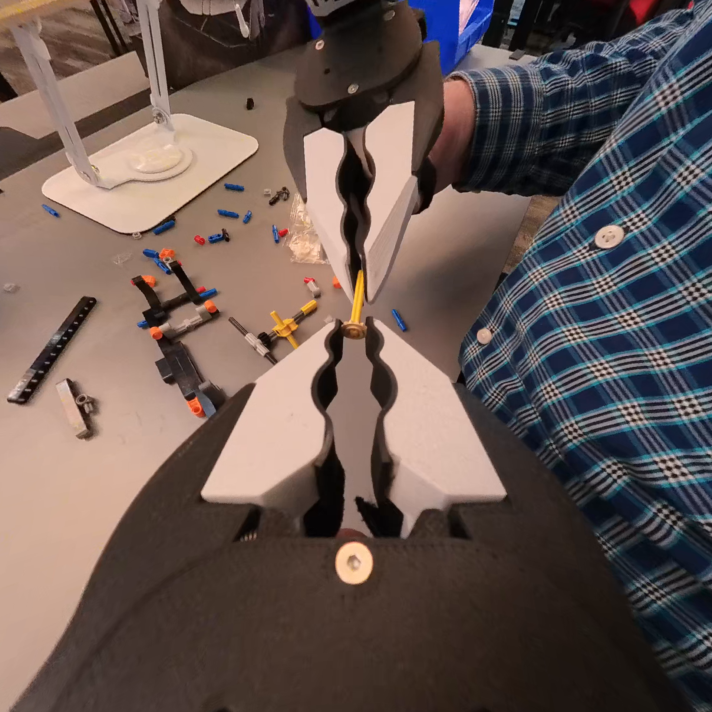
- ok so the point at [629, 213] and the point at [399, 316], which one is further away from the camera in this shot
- The point at [399, 316].
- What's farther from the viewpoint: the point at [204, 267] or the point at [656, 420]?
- The point at [204, 267].
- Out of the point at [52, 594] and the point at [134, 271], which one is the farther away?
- The point at [134, 271].
